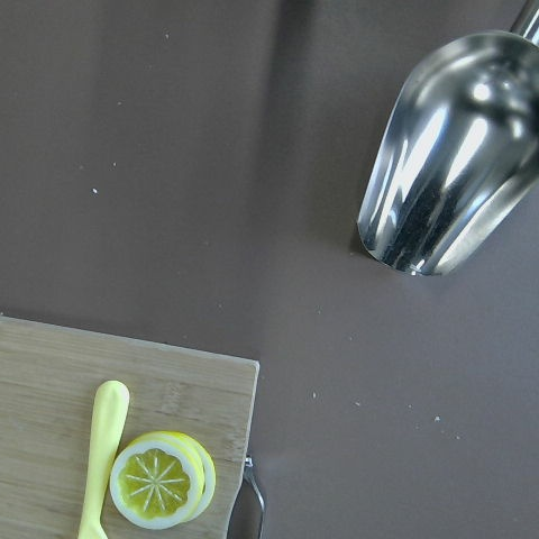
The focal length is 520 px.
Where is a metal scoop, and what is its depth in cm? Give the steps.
Pixel: (476, 128)
Edge pixels: (408, 80), (534, 181)
Apparent size = sqrt((534 - 408)**2 + (181 - 80)**2) = 161 px
Actual size ~ 9.7 cm
Distance = focal length * actual size / apparent size = 520 * 9.7 / 161 = 31.3 cm
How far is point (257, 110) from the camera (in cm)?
35.6
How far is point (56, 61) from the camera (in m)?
0.37
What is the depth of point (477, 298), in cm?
34.0
